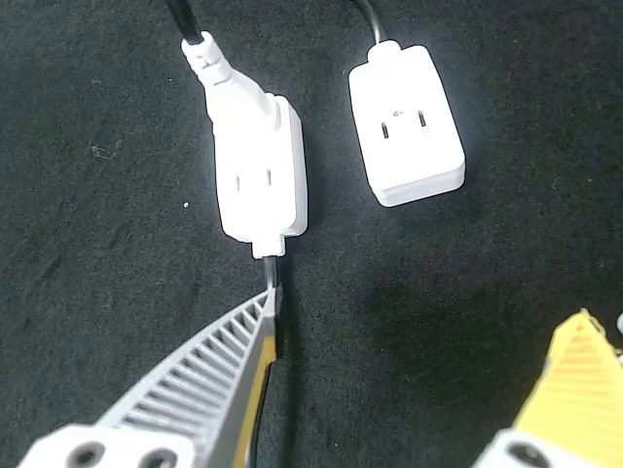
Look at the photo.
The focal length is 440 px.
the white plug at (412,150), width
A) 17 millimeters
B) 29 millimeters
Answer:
B
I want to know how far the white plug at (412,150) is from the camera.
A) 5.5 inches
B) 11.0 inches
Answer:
A
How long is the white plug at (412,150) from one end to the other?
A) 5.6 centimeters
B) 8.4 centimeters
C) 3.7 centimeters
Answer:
A
